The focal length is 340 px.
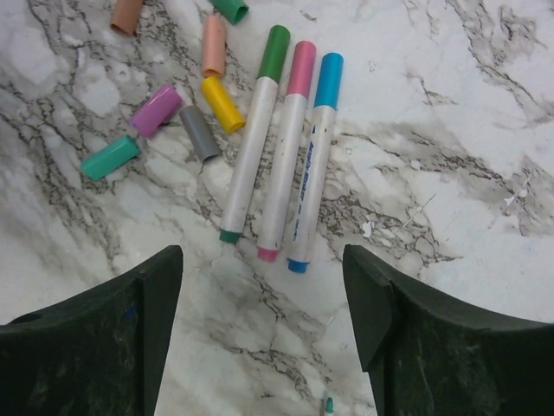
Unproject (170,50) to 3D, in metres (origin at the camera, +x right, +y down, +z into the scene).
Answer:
(-0.062, -0.091, 0.195)

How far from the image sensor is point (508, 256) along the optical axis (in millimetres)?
198

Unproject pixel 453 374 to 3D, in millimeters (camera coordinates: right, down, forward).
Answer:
(32, 30, 61)

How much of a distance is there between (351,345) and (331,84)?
0.148 meters

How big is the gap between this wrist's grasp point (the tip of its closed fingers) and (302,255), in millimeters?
41

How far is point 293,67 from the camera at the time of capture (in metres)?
0.188

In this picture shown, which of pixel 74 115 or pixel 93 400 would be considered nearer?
pixel 93 400

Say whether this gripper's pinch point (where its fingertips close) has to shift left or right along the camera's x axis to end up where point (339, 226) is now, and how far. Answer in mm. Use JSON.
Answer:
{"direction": "right", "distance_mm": 42}

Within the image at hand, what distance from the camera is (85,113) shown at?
0.194 metres

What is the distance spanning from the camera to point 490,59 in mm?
198

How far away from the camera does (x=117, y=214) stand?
0.195 metres

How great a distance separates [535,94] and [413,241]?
0.113m

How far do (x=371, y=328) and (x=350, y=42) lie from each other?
0.528ft

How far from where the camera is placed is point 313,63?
19.1 centimetres

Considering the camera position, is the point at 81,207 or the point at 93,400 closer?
the point at 93,400

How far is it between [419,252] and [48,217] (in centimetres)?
21.5

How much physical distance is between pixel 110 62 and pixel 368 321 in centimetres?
19.3

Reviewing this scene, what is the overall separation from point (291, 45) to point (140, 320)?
166 mm

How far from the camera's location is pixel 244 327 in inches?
7.72

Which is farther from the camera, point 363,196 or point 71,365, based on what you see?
point 363,196

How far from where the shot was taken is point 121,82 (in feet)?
0.637

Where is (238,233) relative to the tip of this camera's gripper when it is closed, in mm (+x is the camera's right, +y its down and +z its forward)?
(-15, -5, 39)

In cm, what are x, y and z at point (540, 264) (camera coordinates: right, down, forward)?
(15.5, 3.3, 19.9)

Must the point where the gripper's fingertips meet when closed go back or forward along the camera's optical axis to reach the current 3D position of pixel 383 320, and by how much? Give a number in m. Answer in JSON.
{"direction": "back", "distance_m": 0.053}

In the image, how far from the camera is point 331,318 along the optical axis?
0.646 ft
